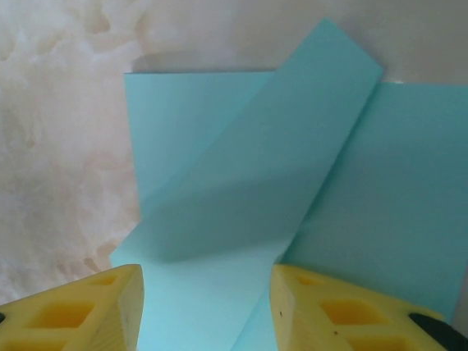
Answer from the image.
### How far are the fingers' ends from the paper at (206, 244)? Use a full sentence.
From the end effector fingertips to the paper at (206, 244) it is 1.4 centimetres.

